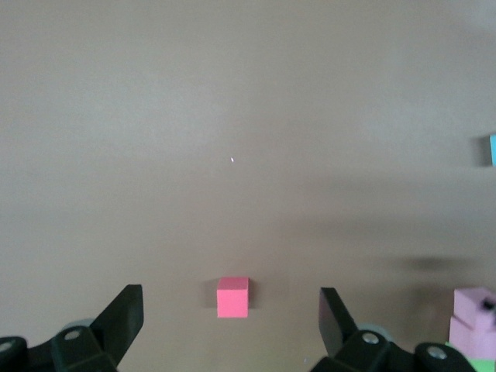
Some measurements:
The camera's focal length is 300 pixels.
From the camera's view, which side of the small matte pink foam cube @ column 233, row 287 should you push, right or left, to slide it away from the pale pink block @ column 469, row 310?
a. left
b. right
b. right
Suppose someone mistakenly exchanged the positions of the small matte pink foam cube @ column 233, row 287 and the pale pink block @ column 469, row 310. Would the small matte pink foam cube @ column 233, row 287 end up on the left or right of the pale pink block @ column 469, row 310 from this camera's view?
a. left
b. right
b. right
